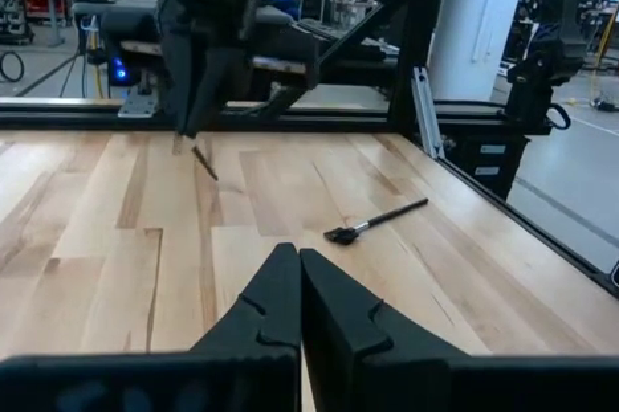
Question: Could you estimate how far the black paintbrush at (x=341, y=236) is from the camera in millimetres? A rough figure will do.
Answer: approx. 396 millimeters

